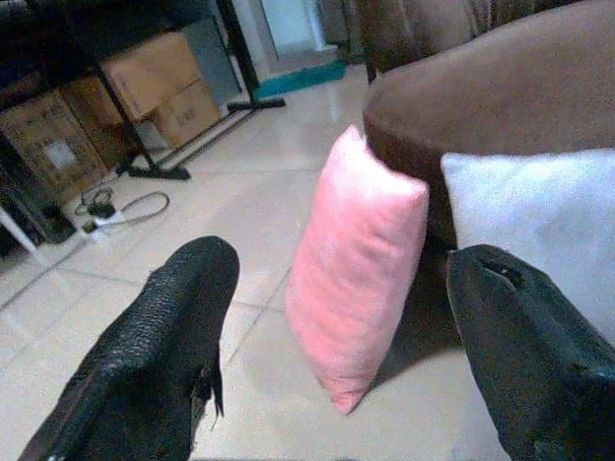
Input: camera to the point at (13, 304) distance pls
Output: Approximately 116.9 cm
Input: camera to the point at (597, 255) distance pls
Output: Approximately 30.4 cm
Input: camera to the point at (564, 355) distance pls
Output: Approximately 6.2 cm
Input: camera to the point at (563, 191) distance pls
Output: Approximately 32.6 cm
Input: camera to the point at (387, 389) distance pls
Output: Approximately 64.6 cm
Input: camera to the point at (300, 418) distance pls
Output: Approximately 64.9 cm
